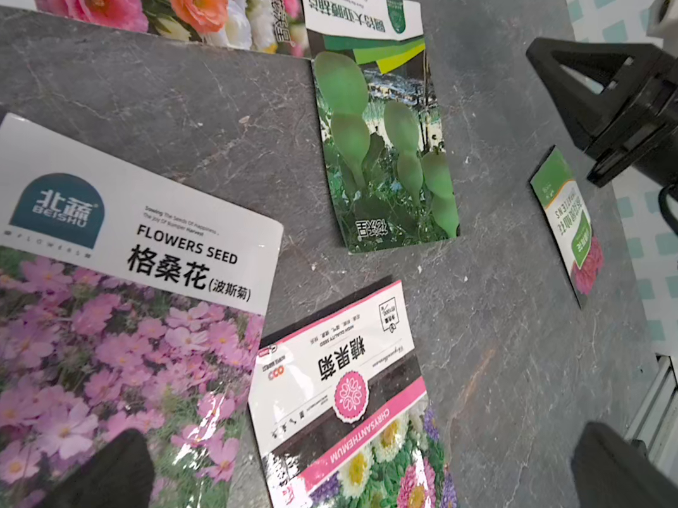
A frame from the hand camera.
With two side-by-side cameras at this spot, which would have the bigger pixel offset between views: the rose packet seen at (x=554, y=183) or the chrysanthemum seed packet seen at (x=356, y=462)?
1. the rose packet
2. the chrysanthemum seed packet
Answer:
2
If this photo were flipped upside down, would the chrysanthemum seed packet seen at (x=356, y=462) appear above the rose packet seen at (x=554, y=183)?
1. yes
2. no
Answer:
1
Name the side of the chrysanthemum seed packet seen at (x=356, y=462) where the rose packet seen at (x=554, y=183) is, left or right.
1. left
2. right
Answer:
2
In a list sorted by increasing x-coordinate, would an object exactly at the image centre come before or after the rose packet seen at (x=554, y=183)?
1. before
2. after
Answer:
1
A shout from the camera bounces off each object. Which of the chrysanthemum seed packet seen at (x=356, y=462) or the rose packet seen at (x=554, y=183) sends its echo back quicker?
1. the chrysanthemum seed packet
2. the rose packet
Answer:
1
